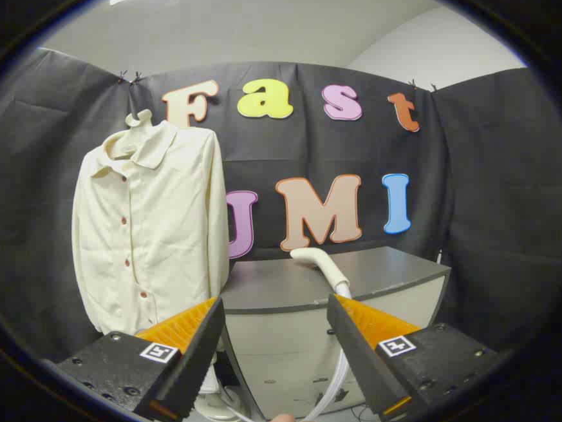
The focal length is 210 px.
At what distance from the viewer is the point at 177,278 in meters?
0.353

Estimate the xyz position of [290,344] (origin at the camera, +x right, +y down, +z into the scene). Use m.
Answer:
(0.020, 0.322, 0.348)

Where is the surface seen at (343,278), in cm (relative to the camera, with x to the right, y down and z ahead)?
(12.3, 15.3, 37.6)

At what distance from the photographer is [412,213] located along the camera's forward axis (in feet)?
2.777

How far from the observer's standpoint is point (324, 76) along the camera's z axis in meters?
0.816

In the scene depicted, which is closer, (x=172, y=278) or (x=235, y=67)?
(x=172, y=278)

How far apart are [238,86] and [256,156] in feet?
1.447

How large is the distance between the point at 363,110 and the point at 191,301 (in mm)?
1061

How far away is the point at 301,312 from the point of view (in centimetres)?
34.3

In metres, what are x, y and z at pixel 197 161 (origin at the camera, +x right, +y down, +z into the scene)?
(-0.172, -0.117, 0.392)

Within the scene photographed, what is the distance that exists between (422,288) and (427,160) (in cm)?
80.7

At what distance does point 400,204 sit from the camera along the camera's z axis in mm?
838

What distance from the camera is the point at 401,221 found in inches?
33.13

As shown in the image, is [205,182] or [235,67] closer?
[205,182]

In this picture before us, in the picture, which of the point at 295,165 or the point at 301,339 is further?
the point at 295,165

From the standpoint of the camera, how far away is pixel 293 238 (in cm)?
81.7

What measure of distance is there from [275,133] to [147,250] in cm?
69.5

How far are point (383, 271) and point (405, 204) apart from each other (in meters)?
0.551

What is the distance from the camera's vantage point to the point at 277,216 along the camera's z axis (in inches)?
31.95

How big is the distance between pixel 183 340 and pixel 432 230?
1119 millimetres

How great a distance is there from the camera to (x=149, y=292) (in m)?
0.338
